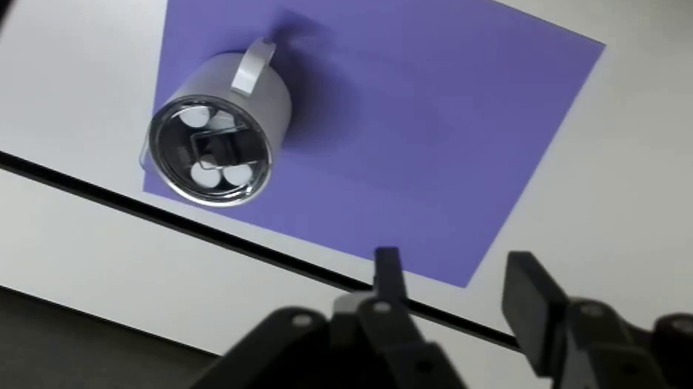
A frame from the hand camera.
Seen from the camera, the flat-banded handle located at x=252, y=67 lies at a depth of 35.8 cm.
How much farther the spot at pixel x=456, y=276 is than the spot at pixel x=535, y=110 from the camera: 9.5 cm.
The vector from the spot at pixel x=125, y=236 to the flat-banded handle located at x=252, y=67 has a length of 27.5 cm.
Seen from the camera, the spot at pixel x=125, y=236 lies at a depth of 54.4 cm.
